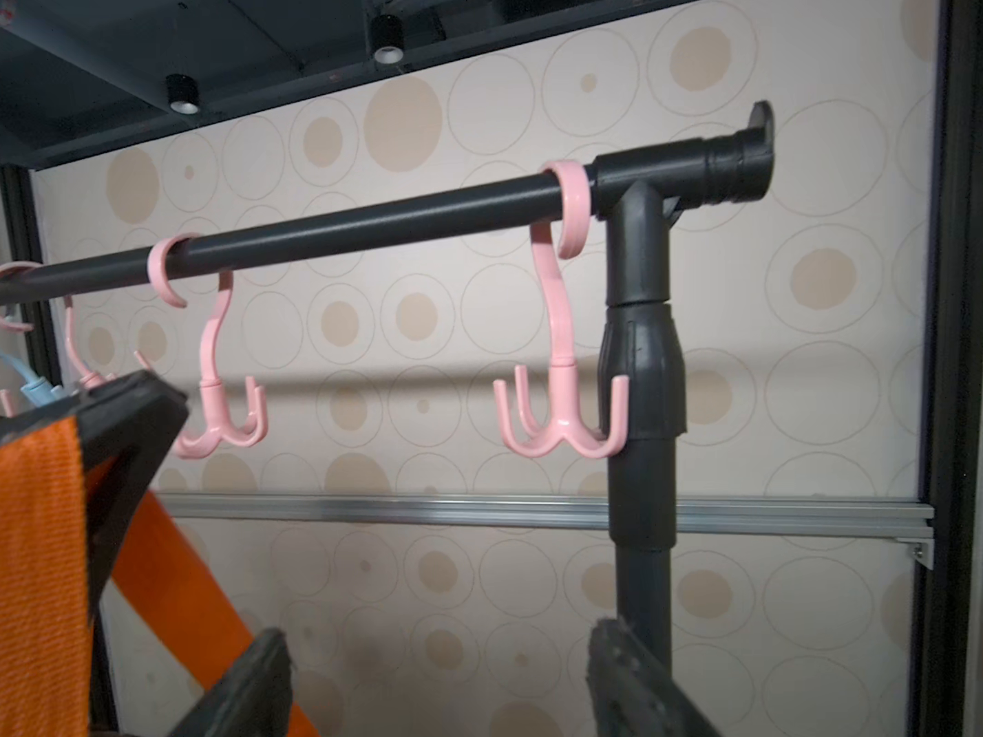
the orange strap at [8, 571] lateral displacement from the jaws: Left 9.4 centimetres
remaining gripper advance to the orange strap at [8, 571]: 0.9 centimetres
